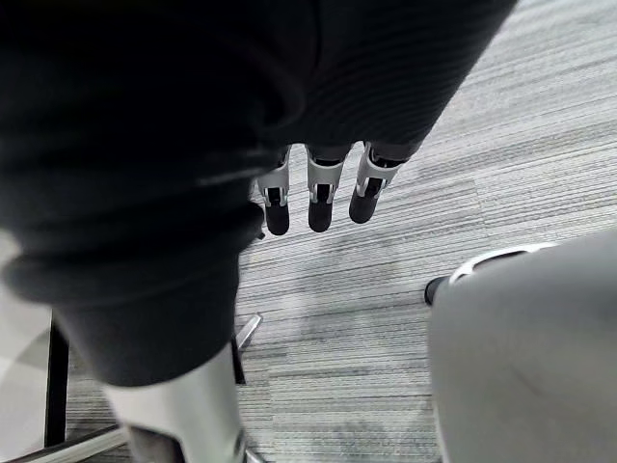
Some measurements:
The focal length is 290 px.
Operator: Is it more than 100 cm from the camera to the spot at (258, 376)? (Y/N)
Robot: N
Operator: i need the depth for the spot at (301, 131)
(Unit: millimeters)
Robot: 70
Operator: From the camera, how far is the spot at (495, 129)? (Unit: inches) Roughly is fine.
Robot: 20
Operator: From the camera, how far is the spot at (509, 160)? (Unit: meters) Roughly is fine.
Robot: 0.50
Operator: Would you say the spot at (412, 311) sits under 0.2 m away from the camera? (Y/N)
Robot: N
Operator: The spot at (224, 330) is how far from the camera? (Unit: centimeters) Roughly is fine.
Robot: 7
